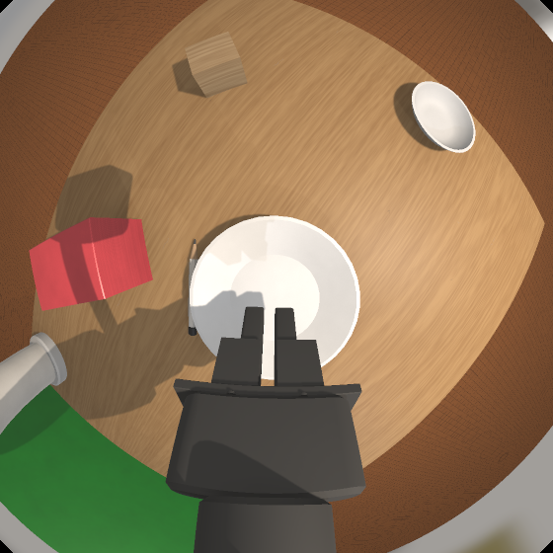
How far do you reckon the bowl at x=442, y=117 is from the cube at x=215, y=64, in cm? Around 22.9 centimetres.
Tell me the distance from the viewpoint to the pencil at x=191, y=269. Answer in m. Estimated at 0.203 metres.
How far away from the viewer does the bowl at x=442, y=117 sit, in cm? 16.7 centimetres from the camera.
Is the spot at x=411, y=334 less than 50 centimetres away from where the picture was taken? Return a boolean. true
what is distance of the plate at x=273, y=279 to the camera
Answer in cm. Roughly 20.6 centimetres.
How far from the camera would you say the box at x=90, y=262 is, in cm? Its depth is about 13.8 centimetres.
